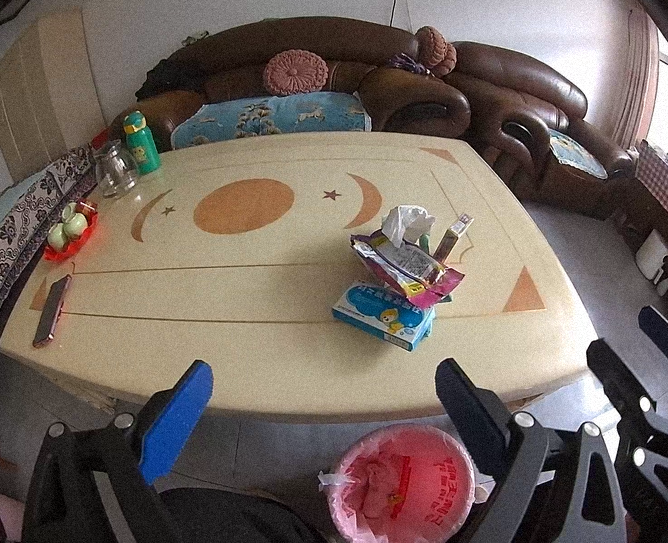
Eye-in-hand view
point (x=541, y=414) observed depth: 24.6 in
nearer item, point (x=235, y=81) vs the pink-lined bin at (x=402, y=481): the pink-lined bin at (x=402, y=481)
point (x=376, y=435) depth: 16.4 in
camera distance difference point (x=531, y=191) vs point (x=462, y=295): 36.3 in
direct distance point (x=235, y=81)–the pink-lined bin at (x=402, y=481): 78.8 in
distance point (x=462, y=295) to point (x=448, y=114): 41.3 in
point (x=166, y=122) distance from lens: 42.4 in
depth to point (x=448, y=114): 40.9 in
